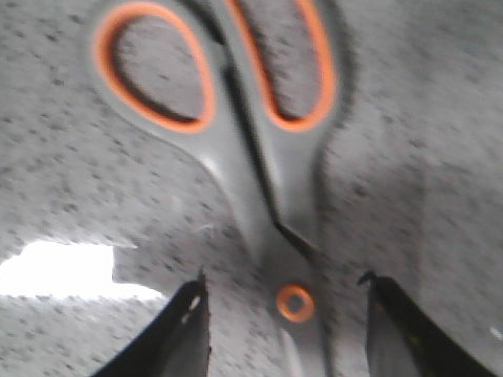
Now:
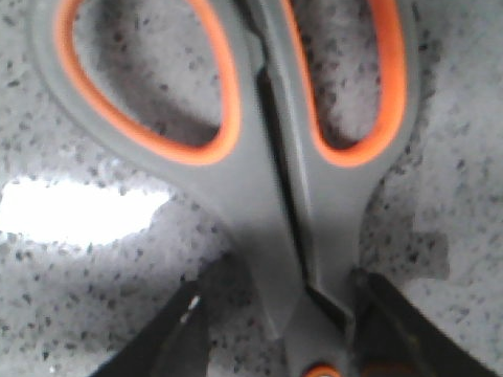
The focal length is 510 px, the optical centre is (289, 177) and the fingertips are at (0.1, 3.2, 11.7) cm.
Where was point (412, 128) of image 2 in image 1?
[342, 89]
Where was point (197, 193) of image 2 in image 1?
[192, 153]
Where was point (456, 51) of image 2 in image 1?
[370, 35]
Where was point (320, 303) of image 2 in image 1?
[287, 234]
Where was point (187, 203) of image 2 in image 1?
[186, 162]
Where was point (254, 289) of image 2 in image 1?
[240, 224]
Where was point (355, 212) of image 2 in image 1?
[308, 161]
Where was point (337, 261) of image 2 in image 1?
[297, 200]
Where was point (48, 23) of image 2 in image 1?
[90, 46]
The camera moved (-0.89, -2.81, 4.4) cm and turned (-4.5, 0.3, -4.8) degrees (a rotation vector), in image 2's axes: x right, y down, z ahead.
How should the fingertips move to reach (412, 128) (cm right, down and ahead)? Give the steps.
Same point in image 1: (342, 89)
Lens distortion: small
Without the rotation = (342, 89) rotated by (4.5, -0.3, 4.8) degrees = (349, 52)
Disparity in y = 52 − 128 = -76 px
Pixels from centre = 52 − 177 = -125 px
Depth = (focal length × move down − pixels from centre × move ahead) ÷ disparity = (510 × (-2.81) − (-125) × 4.4) ÷ (-76) = (-1433.1 − (-550)) ÷ (-76) = -883.1 ÷ (-76) = 11.6 cm
Right of the camera = (x − centre x) × depth ÷ focal length = (412 − 289) × 11.6 ÷ 510 = 2.8 cm
Down from the camera = (y − centre y) × depth ÷ focal length = (128 − 177) × 11.6 ÷ 510 = -1.1 cm
From the fingertips = (right, down, depth) − fingertips = (2.8, -1.1, 11.6) − (0.1, 3.2, 11.7) = (2.7, -4.3, -0.1) cm
Would the fingertips close on that exact spot? no
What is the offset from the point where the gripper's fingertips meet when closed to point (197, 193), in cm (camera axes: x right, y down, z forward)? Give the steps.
Same point in image 1: (192, 153)
Lens distortion: small
Without the rotation = (192, 153) rotated by (4.5, -0.3, 4.8) degrees = (193, 104)
Disparity in y = 104 − 193 = -89 px
Pixels from centre = 104 − 177 = -73 px
Depth = (focal length × move down − pixels from centre × move ahead) ÷ disparity = (510 × (-2.81) − (-73) × 4.4) ÷ (-89) = (-1433.1 − (-321.2)) ÷ (-89) = -1111.9 ÷ (-89) = 12.5 cm
Right of the camera = (x − centre x) × depth ÷ focal length = (197 − 289) × 12.5 ÷ 510 = -2.3 cm
Down from the camera = (y − centre y) × depth ÷ focal length = (193 − 177) × 12.5 ÷ 510 = 0.4 cm
From the fingertips = (right, down, depth) − fingertips = (-2.3, 0.4, 12.5) − (0.1, 3.2, 11.7) = (-2.4, -2.8, 0.8) cm
Would the fingertips close on that exact spot? no
